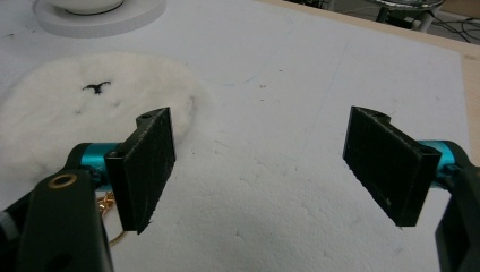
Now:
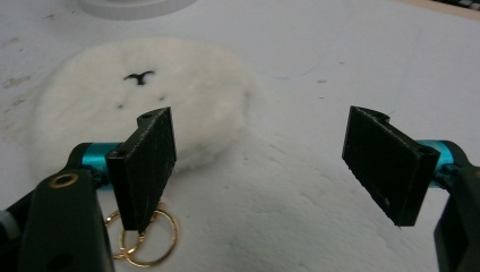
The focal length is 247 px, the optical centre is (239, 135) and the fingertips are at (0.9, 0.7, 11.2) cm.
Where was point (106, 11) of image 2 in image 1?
[67, 30]
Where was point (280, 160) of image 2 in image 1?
[223, 153]
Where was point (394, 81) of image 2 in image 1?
[324, 84]
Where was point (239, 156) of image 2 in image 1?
[188, 152]
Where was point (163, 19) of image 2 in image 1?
[121, 37]
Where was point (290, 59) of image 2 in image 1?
[235, 69]
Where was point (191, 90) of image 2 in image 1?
[143, 96]
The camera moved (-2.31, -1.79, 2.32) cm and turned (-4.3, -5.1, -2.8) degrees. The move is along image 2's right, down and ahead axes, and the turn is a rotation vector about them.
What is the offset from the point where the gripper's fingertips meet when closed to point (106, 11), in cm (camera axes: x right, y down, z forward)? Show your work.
Match in image 1: (67, 30)
Lens distortion: small
Without the rotation = (67, 30) rotated by (4.3, 5.1, 2.8) degrees = (98, 6)
Disparity in x = 98 - 106 = -8 px, too small to triangulate
Estimated depth ≈ 27.4 cm
Right of the camera ≈ -14.9 cm
Down from the camera ≈ -13.9 cm
Offset = (right, down, depth) - fingertips = (-14.9, -13.9, 27.4) - (0.9, 0.7, 11.2) = (-15.8, -14.6, 16.2) cm
Between the fingers? no
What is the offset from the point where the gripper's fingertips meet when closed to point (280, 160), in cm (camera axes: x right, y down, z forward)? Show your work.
Match in image 1: (223, 153)
Lens distortion: small
Without the rotation = (223, 153) rotated by (4.3, 5.1, 2.8) degrees = (245, 134)
Disparity in x = 245 - 280 = -35 px
Pixels from centre = 245 - 239 = 6 px
Depth = (focal length · move right - pixels from centre · move ahead) / disparity = (247 · (-2.31) - 6 · 2.32) / (-35) = (-570.57 - 13.92) / (-35) = -584.49 / (-35) = 16.7 cm
Right of the camera = (x - centre x) · depth / focal length = (280 - 239) · 16.7 / 247 = 2.8 cm
Down from the camera = (y - centre y) · depth / focal length = (160 - 135) · 16.7 / 247 = 1.7 cm
Offset = (right, down, depth) - fingertips = (2.8, 1.7, 16.7) - (0.9, 0.7, 11.2) = (1.9, 1.0, 5.5) cm
Between the fingers? no
